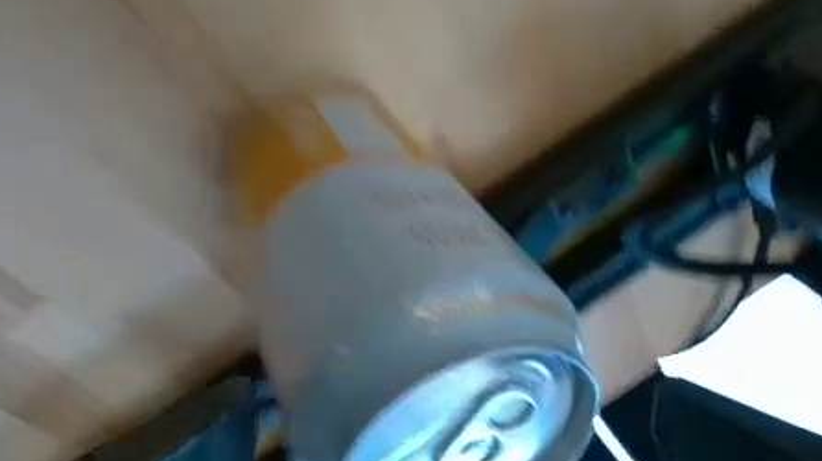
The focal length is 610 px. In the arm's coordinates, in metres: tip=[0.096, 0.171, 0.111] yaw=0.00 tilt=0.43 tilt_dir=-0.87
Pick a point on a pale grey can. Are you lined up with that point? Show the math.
Pale grey can: at (422, 386)
Where the gripper would land: (466, 390)
Gap right in the picture ≈ -0.009 m
Gap up in the picture ≈ 0.005 m
Picture right, in the arm's axes = (cos(yaw), sin(yaw)) = (cos(0.00), sin(0.00)) = (1.000, 0.000)
Picture up, in the arm's axes = (-sin(yaw), cos(yaw)) = (0.000, 1.000)
Move = gap right * picture right + gap up * picture up = -0.009 * (1.000, 0.000) + 0.005 * (0.000, 1.000) = (-0.009, 0.005) m
New position = tip + move = (0.096, 0.171) + (-0.009, 0.005) = (0.087, 0.176) m
Length of the move = sqrt((-0.009)^2 + 0.005^2) = 0.010 m
Lined up (within 0.02 m)? 0.010 < 0.02, so yes
